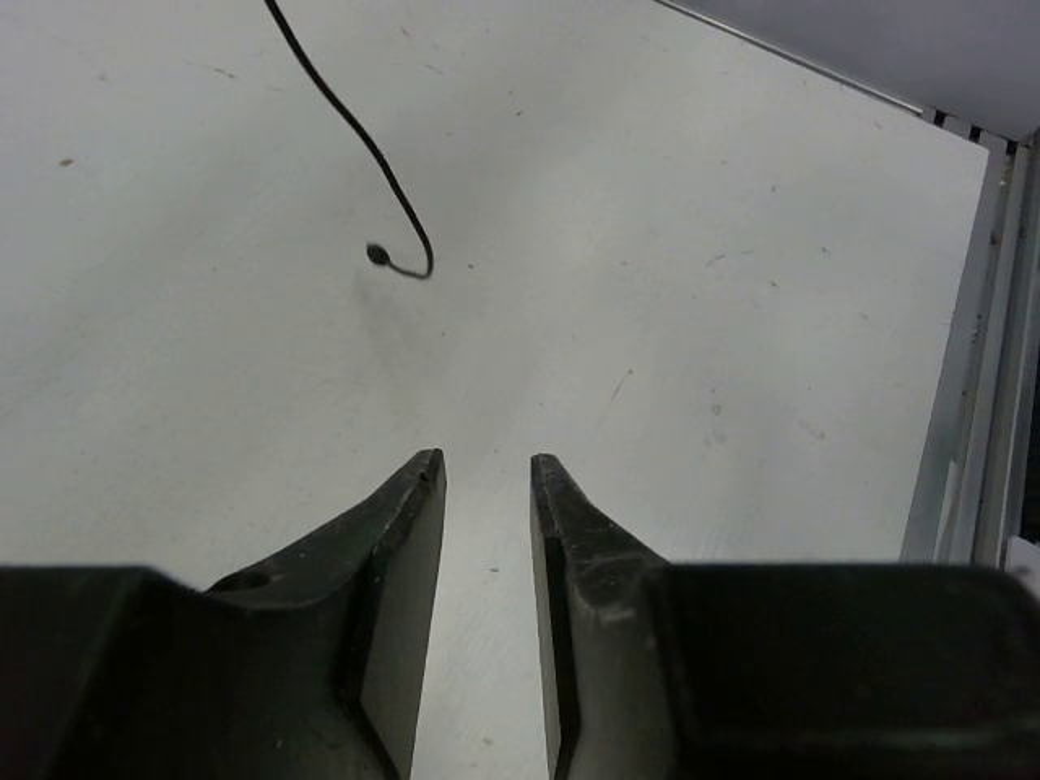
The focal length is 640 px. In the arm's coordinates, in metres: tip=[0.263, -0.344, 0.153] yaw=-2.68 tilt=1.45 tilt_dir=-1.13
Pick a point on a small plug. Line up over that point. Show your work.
Small plug: at (377, 254)
Where the gripper would land: (455, 602)
Gap right in the image ≈ -0.052 m
Gap up in the image ≈ 0.180 m
Image right, in the arm's axes = (cos(yaw), sin(yaw)) = (cos(-2.68), sin(-2.68)) = (-0.895, -0.445)
Image up, in the arm's axes = (-sin(yaw), cos(yaw)) = (0.445, -0.895)
Move = gap right × image right + gap up × image up = -0.052 × (-0.895, -0.445) + 0.180 × (0.445, -0.895) = (0.127, -0.138) m
New position = tip + move = (0.263, -0.344) + (0.127, -0.138) = (0.390, -0.482) m
Distance to move = √(0.127² + (-0.138)²) = 0.188 m
Lined up before the move (within 0.02 m)? 0.188 ≥ 0.02, so no
